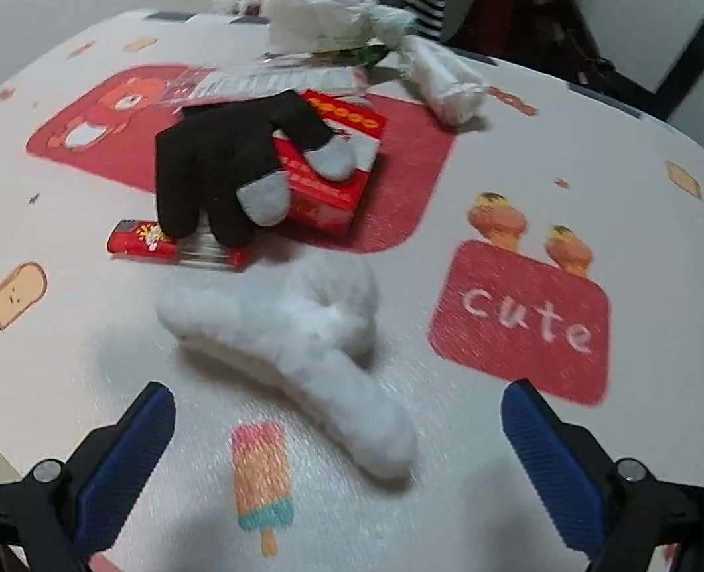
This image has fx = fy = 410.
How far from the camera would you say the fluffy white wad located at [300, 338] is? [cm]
Estimated at 13.6 cm.
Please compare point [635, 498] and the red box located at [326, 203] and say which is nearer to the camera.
Point [635, 498].
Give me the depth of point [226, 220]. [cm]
19.6 cm from the camera.
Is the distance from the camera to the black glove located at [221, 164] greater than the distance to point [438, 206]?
No
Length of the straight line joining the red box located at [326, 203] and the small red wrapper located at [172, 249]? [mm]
Looks like 85 mm.
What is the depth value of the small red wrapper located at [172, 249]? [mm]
The camera is 199 mm from the small red wrapper located at [172, 249].
